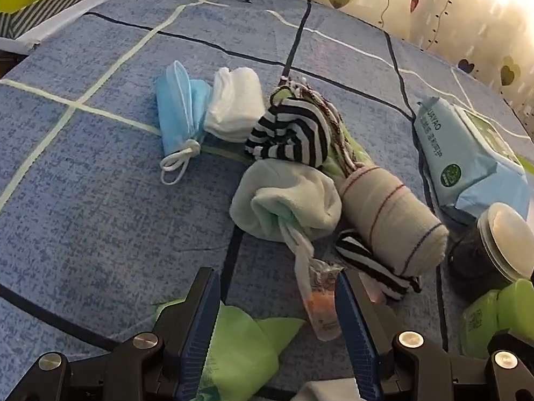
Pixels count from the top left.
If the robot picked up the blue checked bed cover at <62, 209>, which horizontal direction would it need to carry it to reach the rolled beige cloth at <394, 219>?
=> right
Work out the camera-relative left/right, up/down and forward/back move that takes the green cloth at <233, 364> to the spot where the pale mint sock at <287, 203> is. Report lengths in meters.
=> 0.03 m to the right, 0.08 m up, 0.03 m forward
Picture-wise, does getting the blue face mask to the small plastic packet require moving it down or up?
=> down
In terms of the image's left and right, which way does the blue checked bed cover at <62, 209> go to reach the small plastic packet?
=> right
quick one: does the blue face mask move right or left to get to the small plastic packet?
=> right
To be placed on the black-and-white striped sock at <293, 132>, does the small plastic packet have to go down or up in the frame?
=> up
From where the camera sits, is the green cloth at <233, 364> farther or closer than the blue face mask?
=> closer
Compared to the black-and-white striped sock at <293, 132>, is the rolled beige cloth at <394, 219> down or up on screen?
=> down
